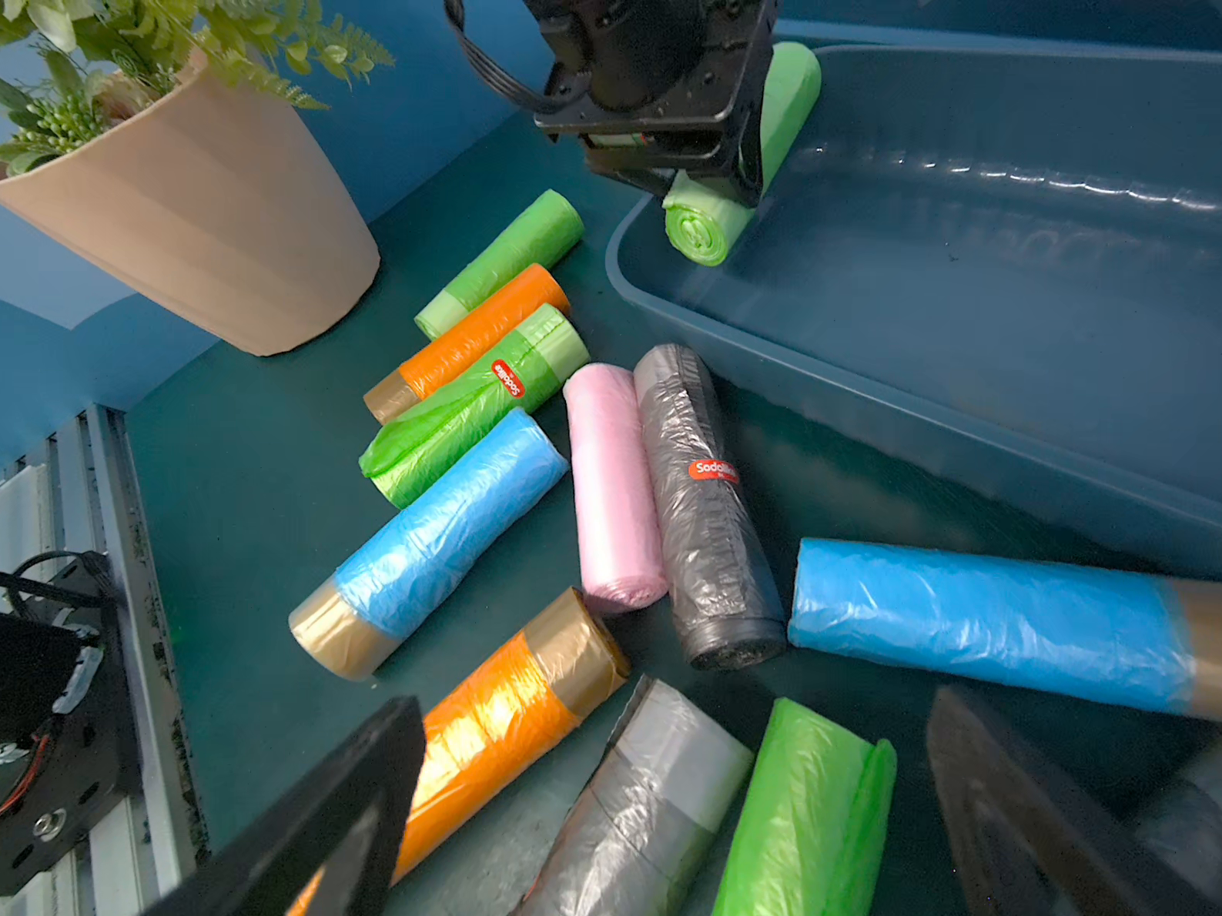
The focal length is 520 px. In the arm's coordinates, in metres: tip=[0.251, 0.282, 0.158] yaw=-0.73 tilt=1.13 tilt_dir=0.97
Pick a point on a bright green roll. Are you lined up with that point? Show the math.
Bright green roll: pixel (803, 807)
Where the gripper would land if lowered straight down: (747, 802)
Error right in the picture ~ 0.019 m
Error up in the picture ~ -0.002 m
Picture right, in the arm's axes = (cos(yaw), sin(yaw)) = (cos(-0.73), sin(-0.73)) = (0.745, -0.667)
Picture up, in the arm's axes = (-sin(yaw), cos(yaw)) = (0.667, 0.745)
Move = error right * picture right + error up * picture up = 0.019 * (0.745, -0.667) + (-0.002) * (0.667, 0.745) = (0.013, -0.014) m
New position = tip + move = (0.251, 0.282) + (0.013, -0.014) = (0.264, 0.268) m
Distance to move = sqrt(0.013**2 + (-0.014)**2) = 0.019 m
Lined up (within 0.02 m)? 0.019 < 0.02, so yes
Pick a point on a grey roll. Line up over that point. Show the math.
Grey roll: pixel (636, 807)
Where the gripper would land if lowered straight down: (747, 802)
Error right in the picture ~ -0.038 m
Error up in the picture ~ -0.002 m
Picture right, in the arm's axes = (cos(yaw), sin(yaw)) = (cos(-0.73), sin(-0.73)) = (0.745, -0.667)
Picture up, in the arm's axes = (-sin(yaw), cos(yaw)) = (0.667, 0.745)
Move = error right * picture right + error up * picture up = -0.038 * (0.745, -0.667) + (-0.002) * (0.667, 0.745) = (-0.030, 0.024) m
New position = tip + move = (0.251, 0.282) + (-0.030, 0.024) = (0.221, 0.306) m
Distance to move = sqrt((-0.030)**2 + 0.024**2) = 0.038 m
Lined up already (within 0.02 m)? 0.038 >= 0.02, so no
